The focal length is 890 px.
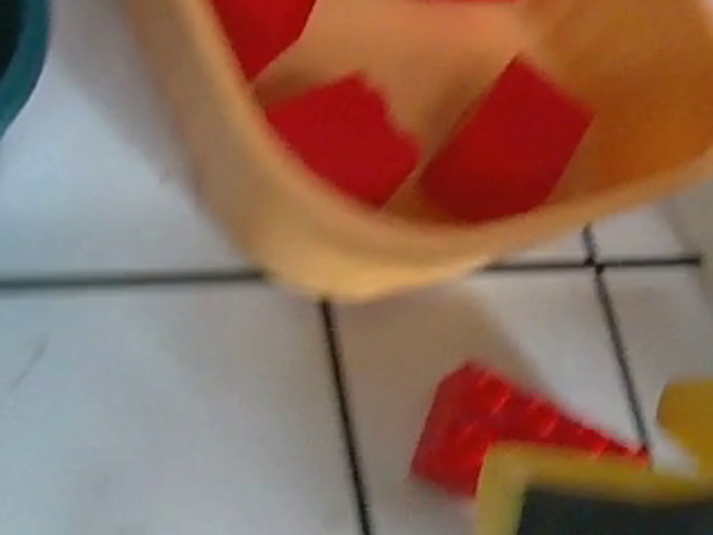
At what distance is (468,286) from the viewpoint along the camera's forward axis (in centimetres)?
27.9

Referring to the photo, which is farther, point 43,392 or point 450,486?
point 450,486

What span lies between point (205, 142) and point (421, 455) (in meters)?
0.102

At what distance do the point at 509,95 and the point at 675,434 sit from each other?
0.111m

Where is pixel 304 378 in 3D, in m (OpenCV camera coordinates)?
(-0.014, 0.031, 0.247)

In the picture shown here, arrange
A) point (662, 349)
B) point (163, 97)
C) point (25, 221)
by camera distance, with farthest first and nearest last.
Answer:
point (662, 349) > point (163, 97) > point (25, 221)

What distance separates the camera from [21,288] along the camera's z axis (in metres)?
0.229

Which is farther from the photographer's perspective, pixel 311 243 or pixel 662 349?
pixel 662 349

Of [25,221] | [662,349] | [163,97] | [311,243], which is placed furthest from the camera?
[662,349]

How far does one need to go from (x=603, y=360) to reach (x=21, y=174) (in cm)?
18.4

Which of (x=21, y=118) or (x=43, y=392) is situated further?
(x=21, y=118)

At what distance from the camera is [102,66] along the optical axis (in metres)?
0.264

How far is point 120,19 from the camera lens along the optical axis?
27.1 centimetres

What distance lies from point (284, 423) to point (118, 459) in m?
0.045

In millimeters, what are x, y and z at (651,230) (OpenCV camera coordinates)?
(105, -13, 317)

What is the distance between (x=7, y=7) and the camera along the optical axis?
0.198 m

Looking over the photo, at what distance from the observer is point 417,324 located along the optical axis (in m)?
0.267

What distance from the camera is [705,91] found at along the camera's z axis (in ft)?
0.860

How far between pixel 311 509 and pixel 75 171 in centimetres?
11.2

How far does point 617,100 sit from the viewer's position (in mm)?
294

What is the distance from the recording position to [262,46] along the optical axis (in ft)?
0.870

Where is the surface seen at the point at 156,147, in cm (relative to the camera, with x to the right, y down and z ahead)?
(-5.7, -3.4, 25.9)

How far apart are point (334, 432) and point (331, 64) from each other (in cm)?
12.0
